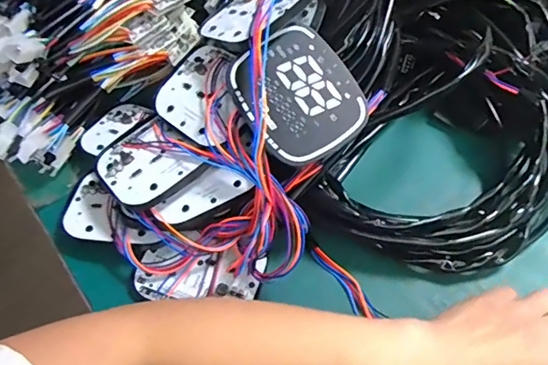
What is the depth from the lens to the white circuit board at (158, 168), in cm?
42.0
